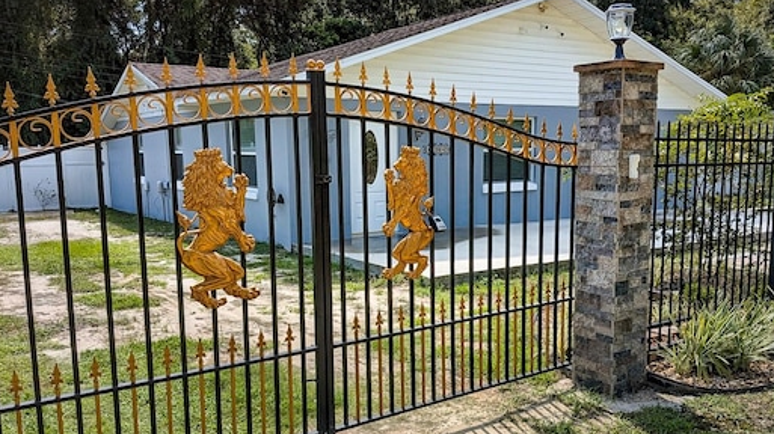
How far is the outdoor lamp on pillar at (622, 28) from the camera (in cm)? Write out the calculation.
Opposite edges: (620, 3), (620, 59)
Actual span ≈ 40.2 cm
Span in the image = 59 - 3 = 56 px
Focal length ≈ 660 px
Distance = focal length × actual span / span in the image = 660 × 40.2 / 56 = 473.8 cm
